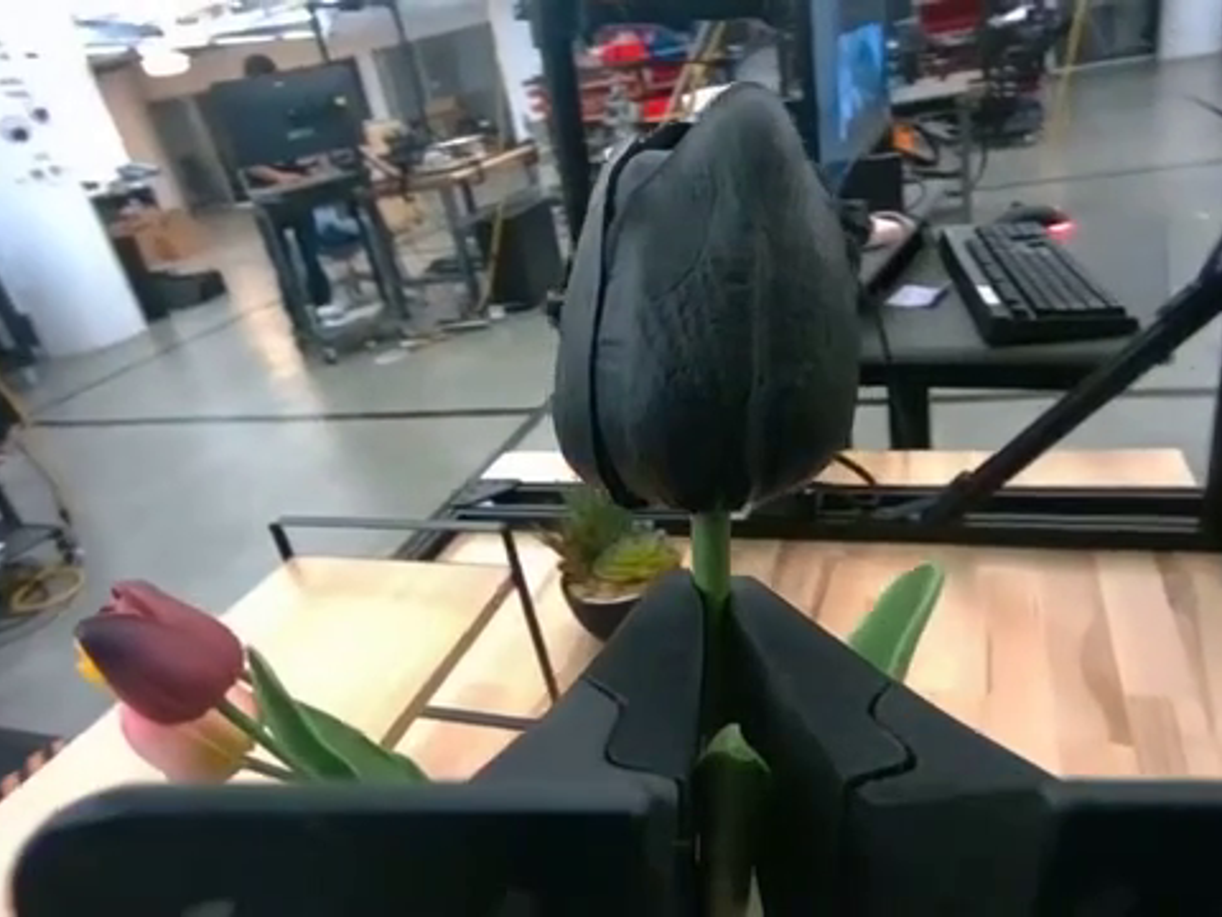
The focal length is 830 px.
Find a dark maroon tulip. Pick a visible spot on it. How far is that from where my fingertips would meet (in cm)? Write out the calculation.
Where the fingertips would meet: at (712, 610), depth ≈ 11.0 cm
Dark maroon tulip: at (161, 650), depth ≈ 23.9 cm
Ahead = object depth - fingertip depth = 23.9 - 11.0 = 12.9 cm
Right of the fingertips ≈ -14.8 cm
Down from the fingertips ≈ 3.5 cm
Distance = sqrt(ahead^2 + right^2 + down^2) = sqrt(12.9^2 + (-14.8)^2 + 3.5^2) = 19.9 cm
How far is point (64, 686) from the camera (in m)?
2.20
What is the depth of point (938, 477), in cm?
83.0
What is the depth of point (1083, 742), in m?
0.54
